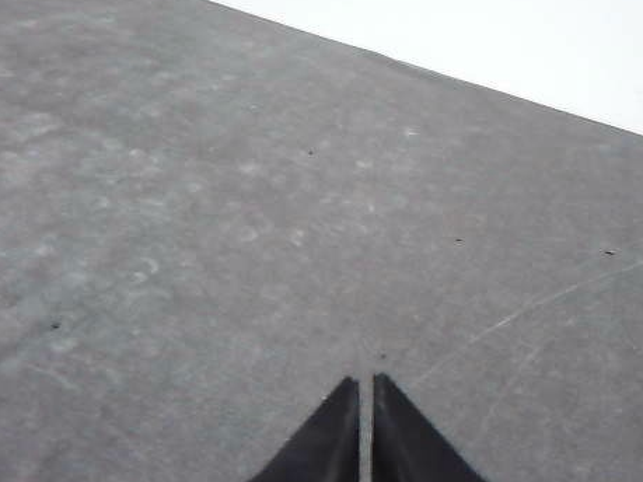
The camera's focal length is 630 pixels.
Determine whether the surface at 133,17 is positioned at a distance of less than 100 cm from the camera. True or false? true
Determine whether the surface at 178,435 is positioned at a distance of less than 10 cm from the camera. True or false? false
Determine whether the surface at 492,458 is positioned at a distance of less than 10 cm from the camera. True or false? false
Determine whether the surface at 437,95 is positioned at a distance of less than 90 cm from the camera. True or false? true
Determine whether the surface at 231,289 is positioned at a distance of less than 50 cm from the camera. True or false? true
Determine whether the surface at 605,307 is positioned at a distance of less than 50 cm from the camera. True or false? true
